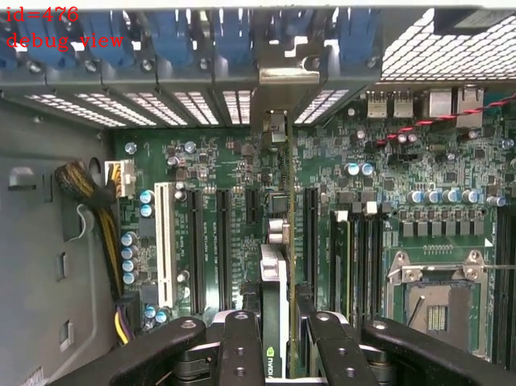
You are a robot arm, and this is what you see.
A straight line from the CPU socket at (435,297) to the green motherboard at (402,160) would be 10.7 cm long.
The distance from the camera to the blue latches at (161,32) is 9.9 cm.
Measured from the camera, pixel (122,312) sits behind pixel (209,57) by 9.1 cm.
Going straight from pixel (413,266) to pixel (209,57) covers 20.2 cm.
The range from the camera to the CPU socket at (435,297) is 23.3 cm.
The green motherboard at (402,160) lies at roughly 21.5 cm from the camera.
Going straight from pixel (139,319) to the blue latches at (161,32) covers 19.5 cm.
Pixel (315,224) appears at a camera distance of 22.6 cm.
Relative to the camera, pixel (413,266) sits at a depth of 22.9 cm.
